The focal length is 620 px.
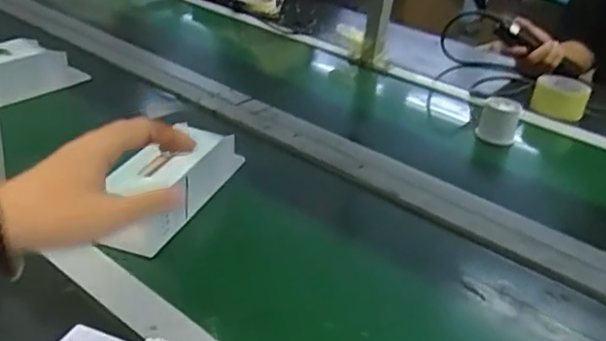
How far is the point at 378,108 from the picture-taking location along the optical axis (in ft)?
4.033

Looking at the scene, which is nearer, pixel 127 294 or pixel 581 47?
pixel 127 294

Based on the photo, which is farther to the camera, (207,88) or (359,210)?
(207,88)

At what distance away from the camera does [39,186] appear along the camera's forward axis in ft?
1.226

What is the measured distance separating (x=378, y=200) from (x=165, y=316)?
1.067 feet

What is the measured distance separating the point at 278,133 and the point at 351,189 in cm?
13.5

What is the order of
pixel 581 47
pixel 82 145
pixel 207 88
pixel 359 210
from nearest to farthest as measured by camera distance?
pixel 82 145
pixel 359 210
pixel 207 88
pixel 581 47

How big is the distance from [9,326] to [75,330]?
60mm

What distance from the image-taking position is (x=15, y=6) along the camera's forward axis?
1.313 metres

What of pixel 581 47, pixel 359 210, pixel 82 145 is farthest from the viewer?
pixel 581 47

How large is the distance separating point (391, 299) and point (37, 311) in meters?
0.282

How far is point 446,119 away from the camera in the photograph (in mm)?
1249

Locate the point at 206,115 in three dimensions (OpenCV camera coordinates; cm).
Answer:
(-13.2, -7.6, 84.8)

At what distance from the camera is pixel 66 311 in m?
0.484

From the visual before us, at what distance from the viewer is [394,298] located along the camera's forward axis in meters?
0.518

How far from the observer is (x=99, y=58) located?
3.538 feet

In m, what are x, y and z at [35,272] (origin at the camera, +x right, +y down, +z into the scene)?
(-0.217, 0.083, 0.501)

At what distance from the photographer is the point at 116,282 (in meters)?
0.518

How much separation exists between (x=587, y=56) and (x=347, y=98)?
1.932ft

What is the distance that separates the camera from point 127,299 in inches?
19.83

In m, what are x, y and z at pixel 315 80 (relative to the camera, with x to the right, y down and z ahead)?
(0.024, -0.174, 1.202)

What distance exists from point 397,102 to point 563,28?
1.529 ft

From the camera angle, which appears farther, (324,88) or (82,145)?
(324,88)
